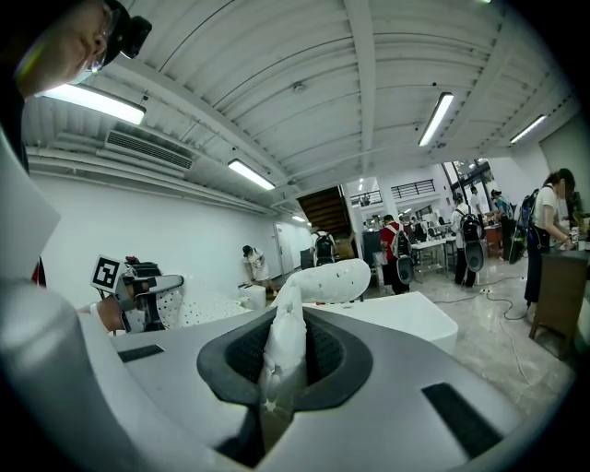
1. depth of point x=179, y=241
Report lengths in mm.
2017 mm
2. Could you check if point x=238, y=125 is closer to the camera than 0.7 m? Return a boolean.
false
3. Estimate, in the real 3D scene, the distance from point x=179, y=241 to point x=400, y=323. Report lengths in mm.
3060 mm
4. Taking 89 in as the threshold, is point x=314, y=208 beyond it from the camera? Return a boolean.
true
